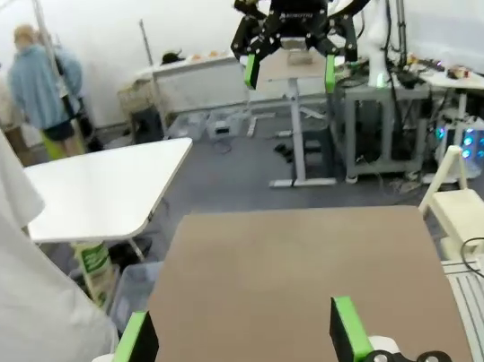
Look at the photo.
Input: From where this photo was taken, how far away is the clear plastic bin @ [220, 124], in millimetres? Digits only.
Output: 3575
